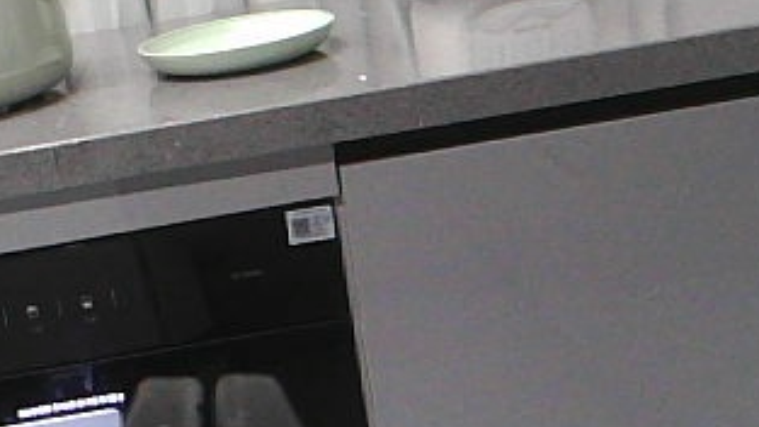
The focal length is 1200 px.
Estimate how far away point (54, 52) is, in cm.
115.2
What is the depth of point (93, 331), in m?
1.038
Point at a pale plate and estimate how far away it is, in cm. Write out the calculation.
Location: (219, 57)
Edge pixels: (148, 61), (331, 25)
Apparent span = √((331 − 148)² + (61 − 25)²) = 187 px
Physical span ≈ 17.7 cm
Distance = focal length × physical span ÷ apparent span = 1200 × 17.7 ÷ 187 = 113.6 cm
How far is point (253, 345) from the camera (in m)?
1.046
